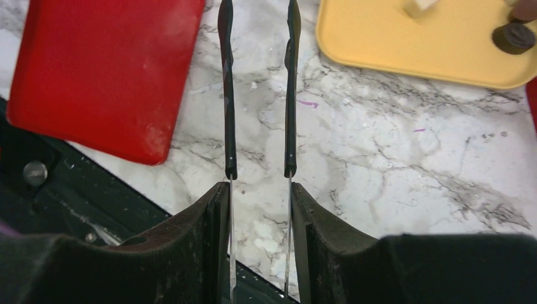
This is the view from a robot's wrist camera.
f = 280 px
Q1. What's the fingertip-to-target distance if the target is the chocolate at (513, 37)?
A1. 29.5 cm.

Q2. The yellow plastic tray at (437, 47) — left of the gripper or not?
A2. No.

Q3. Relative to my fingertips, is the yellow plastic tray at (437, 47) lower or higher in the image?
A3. Higher.

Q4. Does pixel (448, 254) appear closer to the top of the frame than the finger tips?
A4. No.

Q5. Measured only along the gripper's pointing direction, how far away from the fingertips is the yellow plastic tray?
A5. 18.3 cm.

